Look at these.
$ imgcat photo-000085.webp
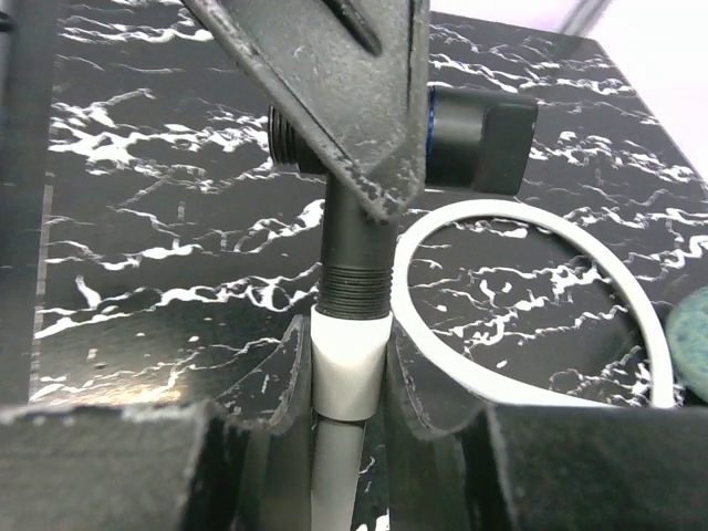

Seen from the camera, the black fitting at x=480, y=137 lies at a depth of 97 mm.
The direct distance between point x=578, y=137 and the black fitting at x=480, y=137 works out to 490 mm.
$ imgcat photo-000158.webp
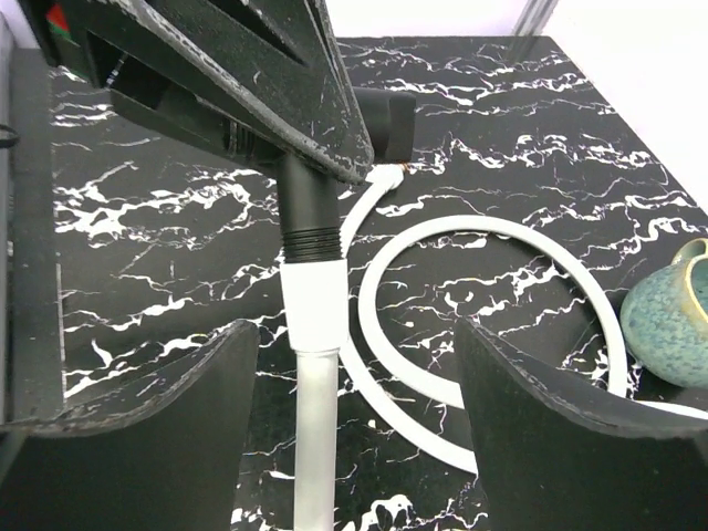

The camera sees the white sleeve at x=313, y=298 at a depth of 139 mm.
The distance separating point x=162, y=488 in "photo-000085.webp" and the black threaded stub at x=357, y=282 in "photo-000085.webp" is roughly 76 mm.
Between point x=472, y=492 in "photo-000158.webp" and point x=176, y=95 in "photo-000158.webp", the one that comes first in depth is point x=176, y=95 in "photo-000158.webp".
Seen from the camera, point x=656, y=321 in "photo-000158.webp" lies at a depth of 359 mm.
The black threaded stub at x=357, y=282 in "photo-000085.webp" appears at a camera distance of 111 mm.
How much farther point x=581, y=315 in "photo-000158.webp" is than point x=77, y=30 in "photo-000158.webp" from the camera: 309 mm.
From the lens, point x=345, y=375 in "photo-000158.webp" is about 335 mm away.
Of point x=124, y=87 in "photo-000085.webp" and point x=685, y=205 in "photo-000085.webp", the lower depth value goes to point x=124, y=87 in "photo-000085.webp".
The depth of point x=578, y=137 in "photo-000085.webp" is 510 mm.
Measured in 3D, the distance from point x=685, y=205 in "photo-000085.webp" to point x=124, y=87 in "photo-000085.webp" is 599 mm.
